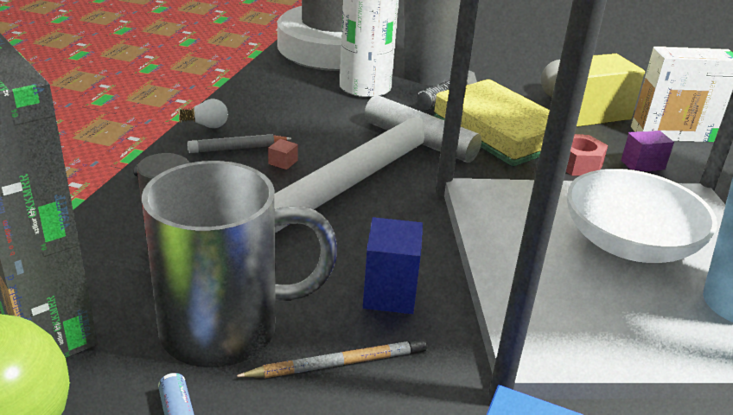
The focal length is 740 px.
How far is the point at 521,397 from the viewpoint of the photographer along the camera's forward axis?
38.6 centimetres

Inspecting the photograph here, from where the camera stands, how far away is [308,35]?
2.589 feet

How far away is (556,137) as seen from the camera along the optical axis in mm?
325

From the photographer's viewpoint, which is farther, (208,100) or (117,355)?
(208,100)

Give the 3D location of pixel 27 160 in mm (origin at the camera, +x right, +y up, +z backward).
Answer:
(-164, 23, -358)

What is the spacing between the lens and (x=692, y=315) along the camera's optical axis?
0.474 m

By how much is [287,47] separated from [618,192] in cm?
40.2

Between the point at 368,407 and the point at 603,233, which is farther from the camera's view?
the point at 603,233

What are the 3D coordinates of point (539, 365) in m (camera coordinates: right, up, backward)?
(0.100, -0.091, -0.428)

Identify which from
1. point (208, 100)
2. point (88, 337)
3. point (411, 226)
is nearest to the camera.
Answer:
point (88, 337)

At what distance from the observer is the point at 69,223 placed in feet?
1.275

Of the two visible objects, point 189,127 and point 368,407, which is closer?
point 368,407

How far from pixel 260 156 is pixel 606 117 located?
34.2 cm

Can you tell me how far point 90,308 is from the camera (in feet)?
1.386

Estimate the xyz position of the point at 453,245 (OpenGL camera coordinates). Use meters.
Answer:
(0.064, -0.028, -0.546)

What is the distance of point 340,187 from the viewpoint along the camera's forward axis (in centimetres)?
57.7

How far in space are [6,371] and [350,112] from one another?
1.451 ft

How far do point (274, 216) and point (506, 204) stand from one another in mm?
224

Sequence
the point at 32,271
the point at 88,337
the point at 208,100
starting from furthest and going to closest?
the point at 208,100
the point at 88,337
the point at 32,271

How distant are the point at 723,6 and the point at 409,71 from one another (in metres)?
0.584

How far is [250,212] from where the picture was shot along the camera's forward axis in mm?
445

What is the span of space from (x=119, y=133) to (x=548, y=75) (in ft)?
6.984

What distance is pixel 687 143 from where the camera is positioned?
2.327ft
